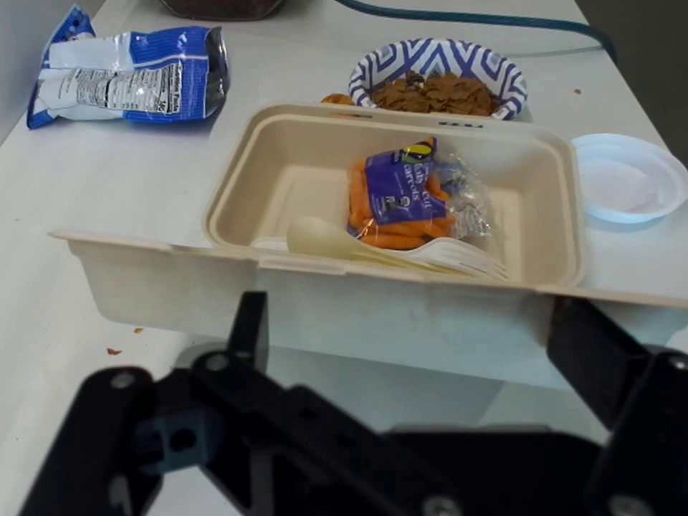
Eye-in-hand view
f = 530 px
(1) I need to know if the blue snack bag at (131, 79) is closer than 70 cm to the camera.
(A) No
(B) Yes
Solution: B
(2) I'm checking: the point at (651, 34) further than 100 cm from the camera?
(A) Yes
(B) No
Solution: A
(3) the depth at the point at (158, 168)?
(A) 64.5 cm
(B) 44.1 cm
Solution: B
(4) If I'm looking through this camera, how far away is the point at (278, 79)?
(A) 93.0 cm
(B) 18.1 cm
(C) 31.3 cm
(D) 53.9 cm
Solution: D
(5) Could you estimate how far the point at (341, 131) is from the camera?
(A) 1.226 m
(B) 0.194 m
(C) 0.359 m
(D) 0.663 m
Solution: C
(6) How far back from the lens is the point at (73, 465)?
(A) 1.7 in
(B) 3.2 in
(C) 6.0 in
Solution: B
